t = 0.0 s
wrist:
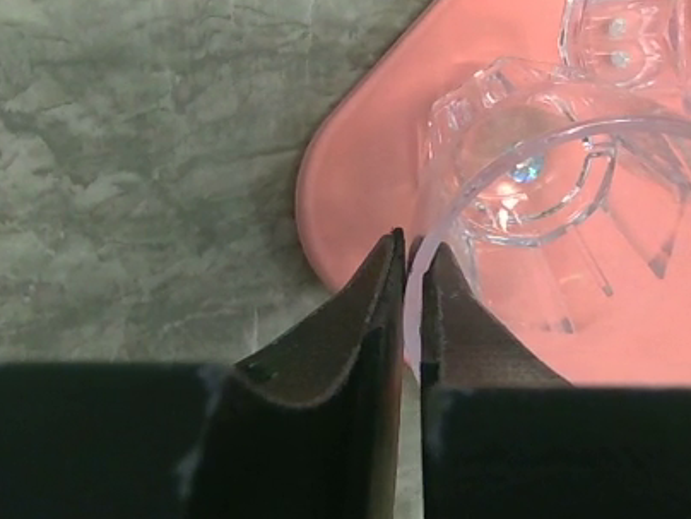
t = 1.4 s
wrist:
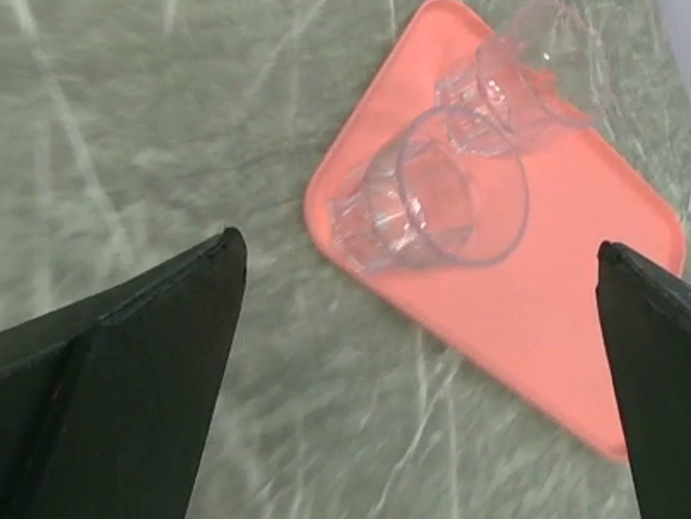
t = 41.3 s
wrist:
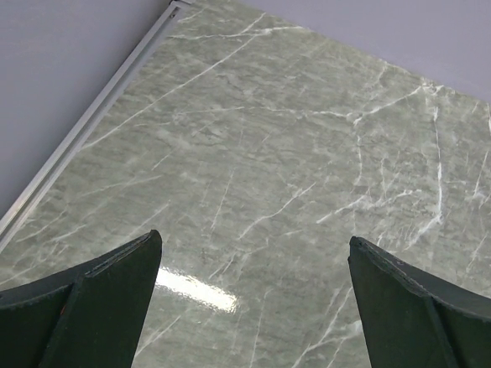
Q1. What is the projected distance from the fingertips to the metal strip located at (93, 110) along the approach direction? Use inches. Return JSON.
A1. {"answer_in": 11.7}

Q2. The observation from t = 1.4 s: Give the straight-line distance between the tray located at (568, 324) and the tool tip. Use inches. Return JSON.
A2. {"answer_in": 13.8}

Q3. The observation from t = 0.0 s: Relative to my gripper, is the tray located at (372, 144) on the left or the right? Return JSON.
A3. {"answer": "left"}

